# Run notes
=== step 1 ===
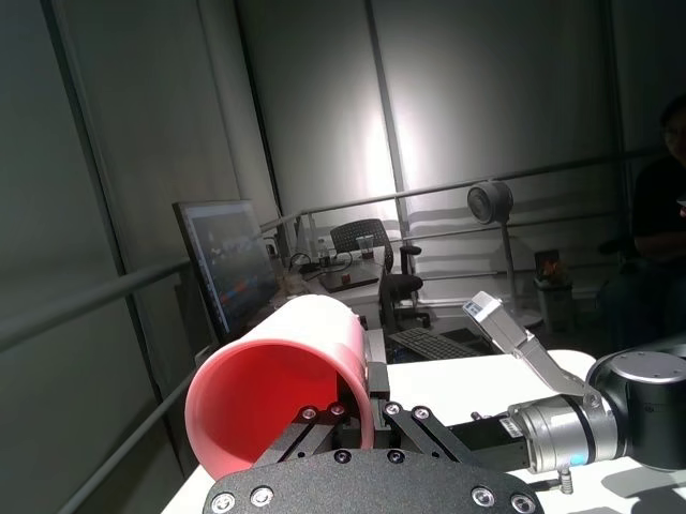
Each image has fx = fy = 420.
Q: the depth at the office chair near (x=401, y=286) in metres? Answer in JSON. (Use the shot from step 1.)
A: {"estimate_m": 2.97}
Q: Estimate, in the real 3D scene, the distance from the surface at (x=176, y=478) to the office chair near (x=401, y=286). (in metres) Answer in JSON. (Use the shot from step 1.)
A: {"estimate_m": 1.93}
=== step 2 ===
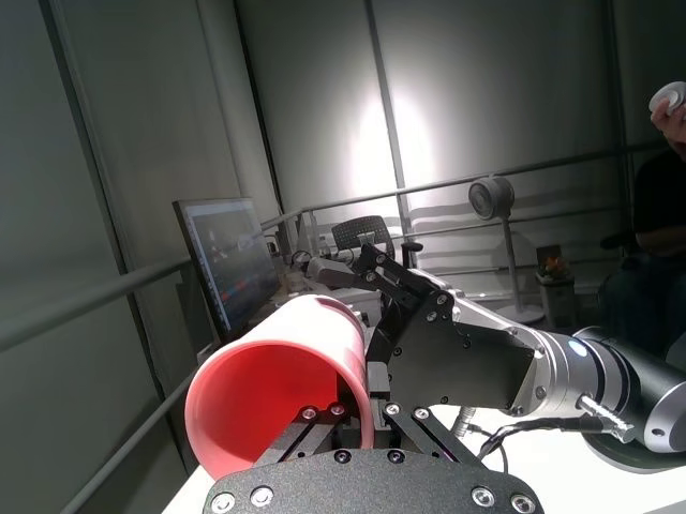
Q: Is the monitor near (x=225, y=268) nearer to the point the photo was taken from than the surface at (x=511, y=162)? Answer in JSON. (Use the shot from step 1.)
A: {"estimate": true}
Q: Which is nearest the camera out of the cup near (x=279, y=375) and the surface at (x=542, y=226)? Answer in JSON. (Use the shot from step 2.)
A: {"estimate": "cup near (x=279, y=375)"}
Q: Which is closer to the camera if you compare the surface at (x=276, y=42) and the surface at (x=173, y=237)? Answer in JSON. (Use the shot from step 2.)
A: {"estimate": "surface at (x=173, y=237)"}
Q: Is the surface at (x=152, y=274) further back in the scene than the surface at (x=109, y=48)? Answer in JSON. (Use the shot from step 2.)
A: {"estimate": false}
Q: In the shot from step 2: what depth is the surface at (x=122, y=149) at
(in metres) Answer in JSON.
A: {"estimate_m": 1.41}
